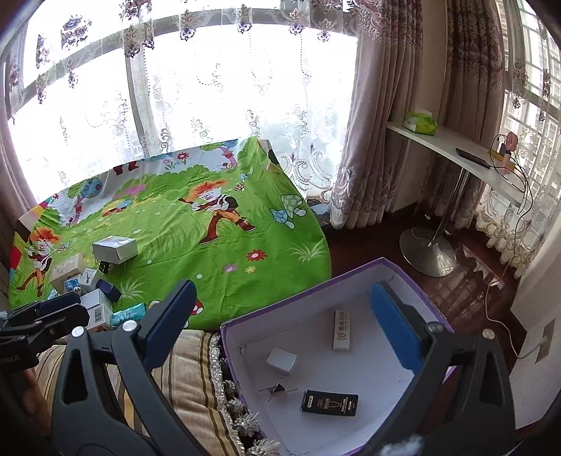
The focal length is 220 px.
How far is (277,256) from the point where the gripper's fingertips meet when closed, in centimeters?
24.5

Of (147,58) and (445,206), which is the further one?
(445,206)

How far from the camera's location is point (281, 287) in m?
0.324

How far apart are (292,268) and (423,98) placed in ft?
3.735

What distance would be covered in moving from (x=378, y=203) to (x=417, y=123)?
0.515 metres

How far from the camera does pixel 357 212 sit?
3.659ft

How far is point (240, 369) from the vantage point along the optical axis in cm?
24.1

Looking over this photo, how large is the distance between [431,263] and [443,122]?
2.987 ft

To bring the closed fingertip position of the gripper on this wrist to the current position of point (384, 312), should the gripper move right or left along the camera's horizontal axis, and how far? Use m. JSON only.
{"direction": "right", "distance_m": 0.047}

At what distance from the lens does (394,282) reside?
34.5 centimetres

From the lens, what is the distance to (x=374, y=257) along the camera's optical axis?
113.1 centimetres

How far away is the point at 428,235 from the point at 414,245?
0.572ft

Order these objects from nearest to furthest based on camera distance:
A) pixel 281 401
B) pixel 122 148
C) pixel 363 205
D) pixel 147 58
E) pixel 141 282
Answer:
pixel 281 401 → pixel 141 282 → pixel 147 58 → pixel 122 148 → pixel 363 205

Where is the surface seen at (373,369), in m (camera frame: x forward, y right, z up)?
(0.288, 0.159, -0.269)

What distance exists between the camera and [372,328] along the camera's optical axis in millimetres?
354

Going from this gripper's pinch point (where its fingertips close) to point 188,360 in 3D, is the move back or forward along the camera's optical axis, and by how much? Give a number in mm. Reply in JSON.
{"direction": "forward", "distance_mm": 59}

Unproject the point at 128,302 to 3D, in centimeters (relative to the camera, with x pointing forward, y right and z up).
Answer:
(28.3, -27.0, -14.7)

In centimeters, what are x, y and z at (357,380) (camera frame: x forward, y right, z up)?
(27.5, 12.6, -27.7)

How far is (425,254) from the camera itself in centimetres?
109.5

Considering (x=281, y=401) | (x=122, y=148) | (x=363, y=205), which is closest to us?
(x=281, y=401)

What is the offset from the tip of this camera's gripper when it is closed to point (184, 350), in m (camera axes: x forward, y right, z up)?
(0.072, -0.119, -0.121)

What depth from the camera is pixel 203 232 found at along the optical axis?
16.80 inches

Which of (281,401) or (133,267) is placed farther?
(133,267)

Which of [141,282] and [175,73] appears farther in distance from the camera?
[175,73]

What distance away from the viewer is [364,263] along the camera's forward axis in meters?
1.103

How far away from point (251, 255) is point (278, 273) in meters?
0.066

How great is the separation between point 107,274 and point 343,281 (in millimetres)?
462
